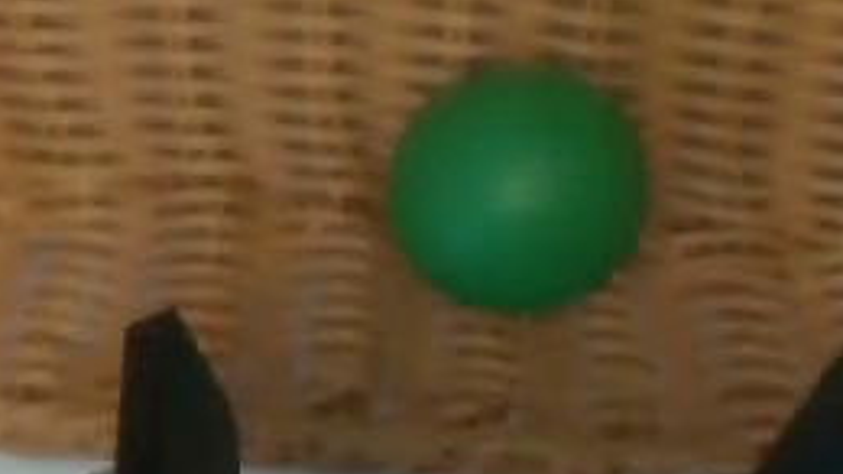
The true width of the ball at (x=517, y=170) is 1.7 in.
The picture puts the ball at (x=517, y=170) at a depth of 12.6 in.
